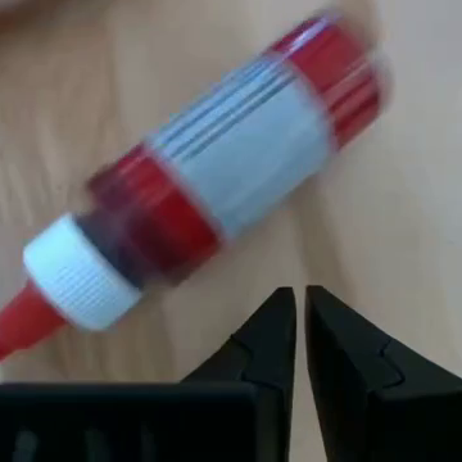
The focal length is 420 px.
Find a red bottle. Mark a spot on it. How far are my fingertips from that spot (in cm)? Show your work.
Where the fingertips would meet: pixel (303, 307), depth: about 11.0 cm
Red bottle: pixel (194, 185), depth: about 9.3 cm
Ahead = object depth - fingertip depth = 9.3 - 11.0 = -1.7 cm
Right of the fingertips: about -2.6 cm
Down from the fingertips: about -3.0 cm
Straight-line distance = sqrt(ahead^2 + right^2 + down^2) = sqrt((-1.7)^2 + (-2.6)^2 + (-3.0)^2) = 4.3 cm
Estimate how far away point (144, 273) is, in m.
0.097
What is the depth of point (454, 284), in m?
0.138
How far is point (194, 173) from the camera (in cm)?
9.3
